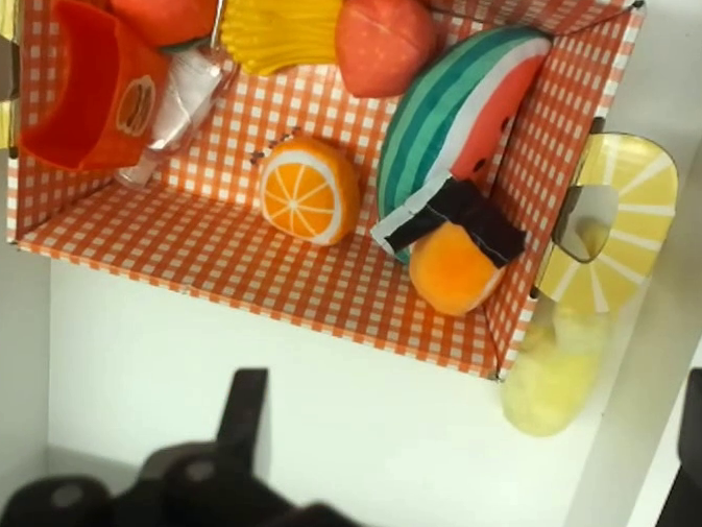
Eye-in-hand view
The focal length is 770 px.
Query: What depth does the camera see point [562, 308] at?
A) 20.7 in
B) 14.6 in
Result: B
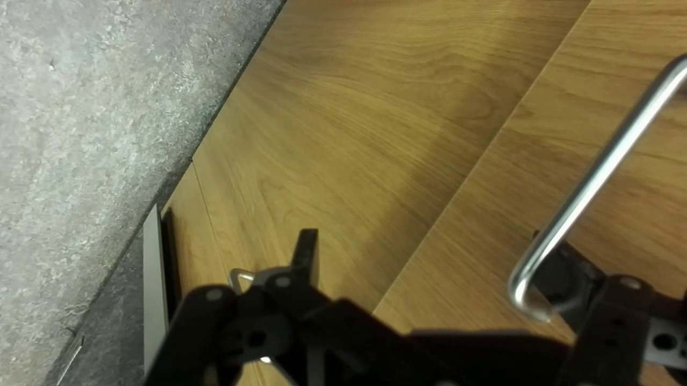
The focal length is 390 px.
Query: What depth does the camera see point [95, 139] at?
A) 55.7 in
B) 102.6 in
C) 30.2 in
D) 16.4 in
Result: C
